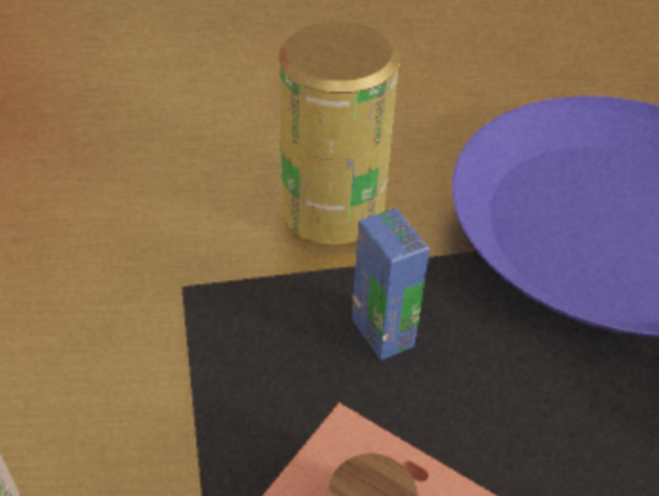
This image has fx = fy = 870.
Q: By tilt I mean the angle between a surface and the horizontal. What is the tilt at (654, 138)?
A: about 35°
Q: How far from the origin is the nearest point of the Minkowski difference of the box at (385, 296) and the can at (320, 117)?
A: about 2.1 inches
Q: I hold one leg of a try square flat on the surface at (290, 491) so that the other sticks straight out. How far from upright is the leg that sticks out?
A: about 0°
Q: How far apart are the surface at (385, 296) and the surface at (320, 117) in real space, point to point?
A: about 4.1 inches
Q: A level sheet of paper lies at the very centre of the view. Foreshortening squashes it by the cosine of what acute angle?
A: about 44°
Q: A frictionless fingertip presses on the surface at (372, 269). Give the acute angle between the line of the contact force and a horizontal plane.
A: about 0°
